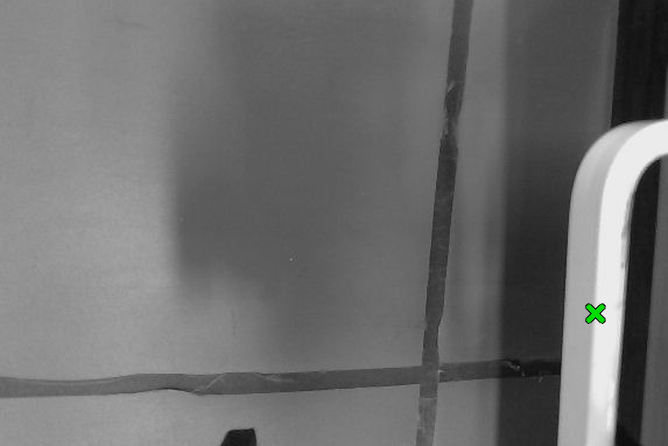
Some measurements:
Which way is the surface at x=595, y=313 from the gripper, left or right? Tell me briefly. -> right
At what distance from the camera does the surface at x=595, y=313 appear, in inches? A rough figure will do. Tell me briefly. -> 6 inches or so.
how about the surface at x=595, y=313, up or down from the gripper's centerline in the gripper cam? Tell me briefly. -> Head up to aim at the surface at x=595, y=313.
